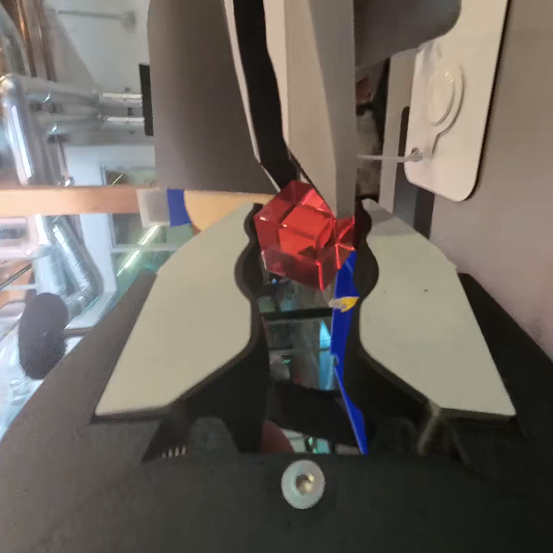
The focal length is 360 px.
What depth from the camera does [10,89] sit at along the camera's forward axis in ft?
8.248

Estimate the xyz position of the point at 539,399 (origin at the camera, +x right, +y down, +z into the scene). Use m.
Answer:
(0.047, 0.021, 0.062)

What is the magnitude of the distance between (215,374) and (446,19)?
0.362 feet

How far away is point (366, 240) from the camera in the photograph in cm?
10.3

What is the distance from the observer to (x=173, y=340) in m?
0.078

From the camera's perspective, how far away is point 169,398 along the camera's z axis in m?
0.068

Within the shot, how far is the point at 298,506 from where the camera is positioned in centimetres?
5.3

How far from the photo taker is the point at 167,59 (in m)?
0.497

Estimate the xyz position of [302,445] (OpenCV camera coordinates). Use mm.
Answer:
(398, 2241, 5153)

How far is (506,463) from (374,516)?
24mm

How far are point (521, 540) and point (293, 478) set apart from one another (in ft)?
0.096

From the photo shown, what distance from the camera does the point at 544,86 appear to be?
25.6 centimetres

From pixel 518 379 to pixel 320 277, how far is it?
5.8 cm

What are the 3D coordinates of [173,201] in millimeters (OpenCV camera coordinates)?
(-465, -355, 1660)

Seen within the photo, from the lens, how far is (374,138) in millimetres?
1662

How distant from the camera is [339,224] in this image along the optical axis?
0.108 metres

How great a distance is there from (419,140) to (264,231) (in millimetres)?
420
